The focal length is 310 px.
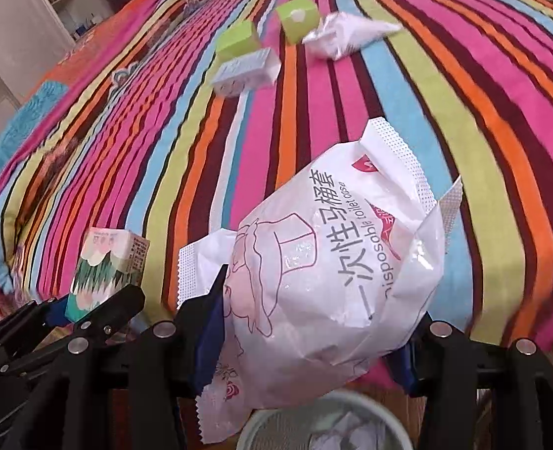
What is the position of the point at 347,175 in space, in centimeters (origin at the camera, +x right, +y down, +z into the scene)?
(2.5, -1.7, 10.2)

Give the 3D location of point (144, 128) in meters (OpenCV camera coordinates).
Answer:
(-0.207, -0.143, 0.420)

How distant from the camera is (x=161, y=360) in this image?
0.223 ft

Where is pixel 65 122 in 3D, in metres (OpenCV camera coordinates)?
(-0.487, -0.213, 0.538)

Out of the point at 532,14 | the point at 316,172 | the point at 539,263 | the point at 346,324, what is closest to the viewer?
the point at 346,324

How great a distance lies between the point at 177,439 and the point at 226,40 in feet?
1.433

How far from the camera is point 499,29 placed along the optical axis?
229 millimetres

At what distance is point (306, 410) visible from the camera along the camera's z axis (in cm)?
44.3

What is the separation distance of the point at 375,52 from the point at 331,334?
1.057 ft

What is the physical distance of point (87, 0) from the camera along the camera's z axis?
2.082 metres

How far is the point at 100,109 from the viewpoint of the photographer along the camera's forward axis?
0.596 meters

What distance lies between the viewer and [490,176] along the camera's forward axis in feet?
0.531

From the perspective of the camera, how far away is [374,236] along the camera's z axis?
82mm

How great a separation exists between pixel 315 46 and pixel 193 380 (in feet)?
1.061

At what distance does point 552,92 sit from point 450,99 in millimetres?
105

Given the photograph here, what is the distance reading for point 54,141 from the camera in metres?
0.511

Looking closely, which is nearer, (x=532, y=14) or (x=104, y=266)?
(x=104, y=266)

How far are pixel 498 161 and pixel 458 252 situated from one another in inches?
2.86

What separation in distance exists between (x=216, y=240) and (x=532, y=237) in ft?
0.613

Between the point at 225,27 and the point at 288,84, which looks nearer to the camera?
the point at 288,84

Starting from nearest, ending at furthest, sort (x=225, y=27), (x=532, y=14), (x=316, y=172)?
1. (x=316, y=172)
2. (x=532, y=14)
3. (x=225, y=27)

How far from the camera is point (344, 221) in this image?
86 mm

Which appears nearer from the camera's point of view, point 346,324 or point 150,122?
point 346,324
